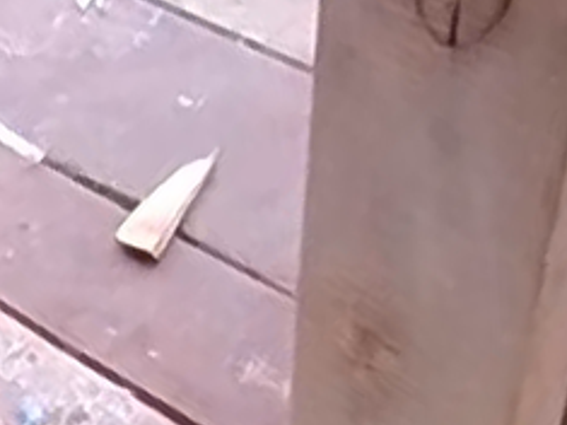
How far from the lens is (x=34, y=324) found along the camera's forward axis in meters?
0.827

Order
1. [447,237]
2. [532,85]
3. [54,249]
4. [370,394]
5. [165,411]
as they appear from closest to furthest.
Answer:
[532,85] → [447,237] → [370,394] → [165,411] → [54,249]

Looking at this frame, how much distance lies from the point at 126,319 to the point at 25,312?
0.059 m

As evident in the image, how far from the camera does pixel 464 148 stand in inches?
17.99

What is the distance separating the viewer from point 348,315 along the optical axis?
0.521 meters

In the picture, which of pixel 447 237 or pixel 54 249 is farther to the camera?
pixel 54 249

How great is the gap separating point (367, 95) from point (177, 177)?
0.468m

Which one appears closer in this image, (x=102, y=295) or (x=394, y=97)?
(x=394, y=97)

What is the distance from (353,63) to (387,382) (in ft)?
0.386

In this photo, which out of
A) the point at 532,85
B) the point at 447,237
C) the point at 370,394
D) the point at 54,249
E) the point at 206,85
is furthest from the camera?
the point at 206,85

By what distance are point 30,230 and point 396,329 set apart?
41.5cm

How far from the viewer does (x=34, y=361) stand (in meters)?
0.802

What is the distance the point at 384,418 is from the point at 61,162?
0.468 m

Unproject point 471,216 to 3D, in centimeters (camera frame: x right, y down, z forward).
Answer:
(5.8, 0.1, 46.7)

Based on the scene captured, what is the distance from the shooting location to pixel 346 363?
531 millimetres

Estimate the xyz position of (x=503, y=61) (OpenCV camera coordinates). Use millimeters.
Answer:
(62, -43, 429)

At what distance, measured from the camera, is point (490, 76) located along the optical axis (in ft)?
1.426

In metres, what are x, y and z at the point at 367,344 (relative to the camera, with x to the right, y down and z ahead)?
(0.029, 0.045, 0.520)

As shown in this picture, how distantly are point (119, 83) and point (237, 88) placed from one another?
88mm

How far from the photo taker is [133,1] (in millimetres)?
1142

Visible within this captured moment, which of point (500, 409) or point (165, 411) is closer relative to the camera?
point (500, 409)

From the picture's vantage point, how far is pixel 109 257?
0.869 meters

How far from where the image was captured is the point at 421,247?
48.6 cm
